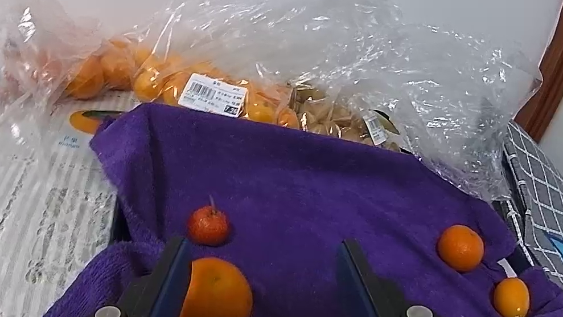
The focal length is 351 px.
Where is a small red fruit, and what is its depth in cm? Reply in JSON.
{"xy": [208, 225], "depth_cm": 19.4}
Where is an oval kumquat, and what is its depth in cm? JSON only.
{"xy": [512, 299], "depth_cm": 20.5}
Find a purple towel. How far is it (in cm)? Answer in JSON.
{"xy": [315, 206], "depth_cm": 26.8}
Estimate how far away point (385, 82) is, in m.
0.361
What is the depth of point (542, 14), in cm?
47.9
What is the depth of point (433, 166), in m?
0.323
